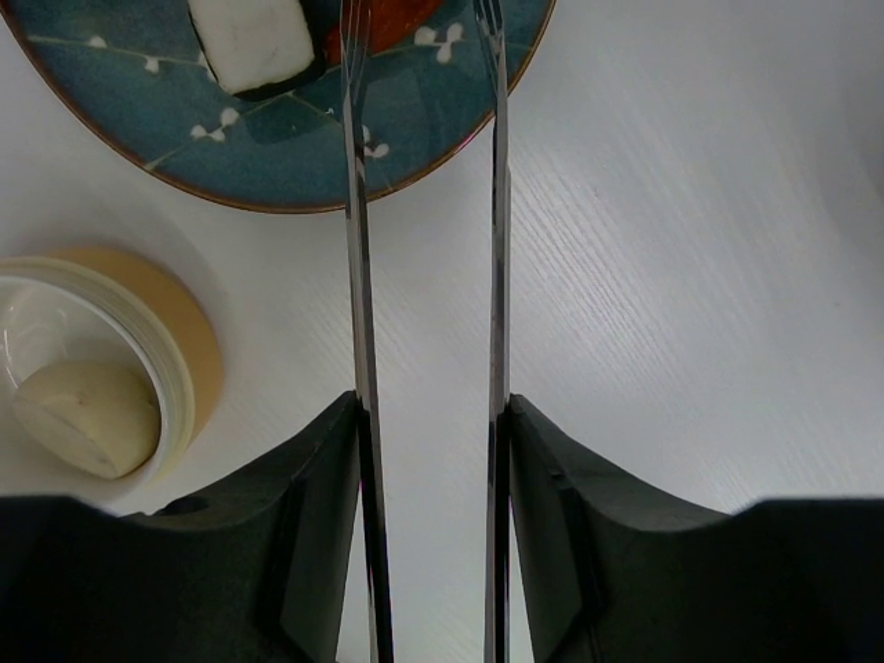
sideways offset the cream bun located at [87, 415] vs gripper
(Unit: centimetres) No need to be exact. 14 cm to the left
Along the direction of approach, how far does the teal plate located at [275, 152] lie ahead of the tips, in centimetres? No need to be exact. 12 cm
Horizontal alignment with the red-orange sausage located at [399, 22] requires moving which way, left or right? Left
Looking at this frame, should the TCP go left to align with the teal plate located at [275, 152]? Yes
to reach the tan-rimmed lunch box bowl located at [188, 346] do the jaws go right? No
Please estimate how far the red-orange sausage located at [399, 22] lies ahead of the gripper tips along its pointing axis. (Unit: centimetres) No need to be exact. 14 cm
